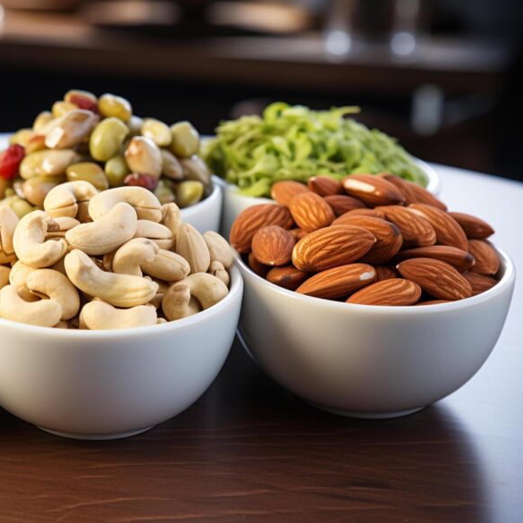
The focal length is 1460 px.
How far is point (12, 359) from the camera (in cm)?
56.1
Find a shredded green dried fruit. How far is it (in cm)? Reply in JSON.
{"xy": [303, 147], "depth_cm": 75.5}
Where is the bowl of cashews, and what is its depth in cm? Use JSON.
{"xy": [96, 310], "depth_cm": 55.5}
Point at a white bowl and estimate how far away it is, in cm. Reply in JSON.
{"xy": [96, 366], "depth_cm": 55.1}
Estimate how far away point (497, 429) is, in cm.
58.7
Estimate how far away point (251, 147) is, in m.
0.776
